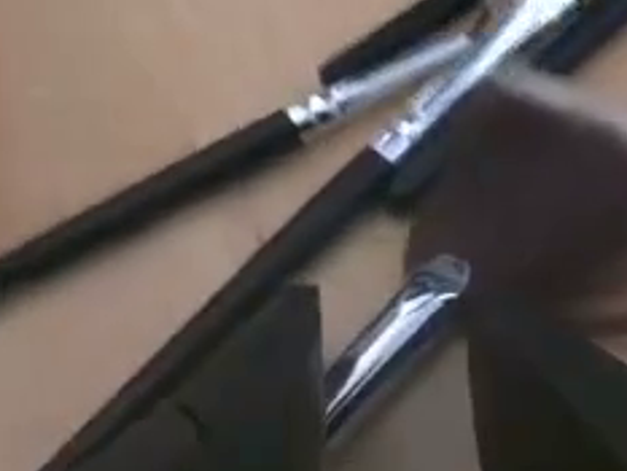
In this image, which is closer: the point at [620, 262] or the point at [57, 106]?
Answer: the point at [620, 262]
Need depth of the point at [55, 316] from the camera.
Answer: 13.1cm
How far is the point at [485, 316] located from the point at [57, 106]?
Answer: 8.7cm
